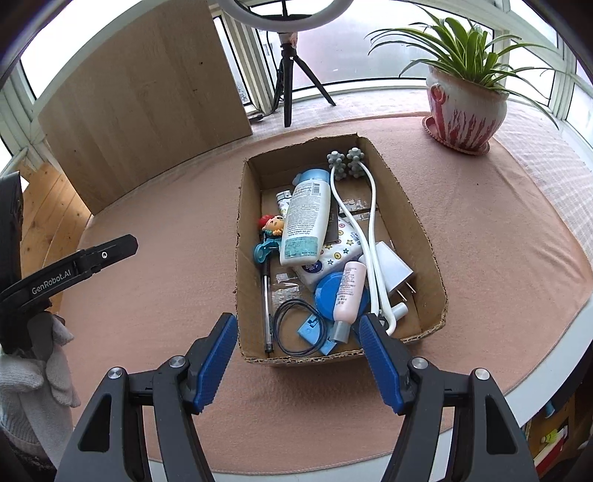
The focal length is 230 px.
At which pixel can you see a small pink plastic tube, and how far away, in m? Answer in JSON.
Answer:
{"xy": [348, 287], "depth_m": 0.185}

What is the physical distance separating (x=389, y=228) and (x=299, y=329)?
153 mm

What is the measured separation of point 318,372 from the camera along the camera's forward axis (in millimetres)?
197

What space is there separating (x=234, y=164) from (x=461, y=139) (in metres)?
0.421

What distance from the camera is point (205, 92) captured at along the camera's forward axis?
0.355 meters

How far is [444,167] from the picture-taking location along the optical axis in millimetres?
295

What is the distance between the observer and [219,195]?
1.161 ft

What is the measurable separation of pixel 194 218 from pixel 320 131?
284 mm

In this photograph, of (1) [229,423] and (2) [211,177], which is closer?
(1) [229,423]

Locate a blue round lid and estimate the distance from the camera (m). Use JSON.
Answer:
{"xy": [326, 296], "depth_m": 0.204}

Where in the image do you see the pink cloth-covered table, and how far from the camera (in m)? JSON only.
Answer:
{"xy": [166, 267], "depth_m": 0.302}

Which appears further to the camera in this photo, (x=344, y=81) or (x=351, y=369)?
(x=344, y=81)

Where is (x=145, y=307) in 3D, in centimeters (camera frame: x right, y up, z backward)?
(-22.1, -7.4, -27.5)

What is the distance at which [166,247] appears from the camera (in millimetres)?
324

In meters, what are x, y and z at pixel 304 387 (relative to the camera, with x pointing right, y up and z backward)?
(0.007, -0.124, -0.192)

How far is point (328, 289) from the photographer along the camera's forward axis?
0.207 meters

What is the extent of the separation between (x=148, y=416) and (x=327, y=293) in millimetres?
278

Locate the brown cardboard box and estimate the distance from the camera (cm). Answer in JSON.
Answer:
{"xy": [243, 237], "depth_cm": 22.6}

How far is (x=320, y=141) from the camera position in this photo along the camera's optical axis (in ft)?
0.901

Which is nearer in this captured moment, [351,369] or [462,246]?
[351,369]

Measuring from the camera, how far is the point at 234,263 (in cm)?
27.9
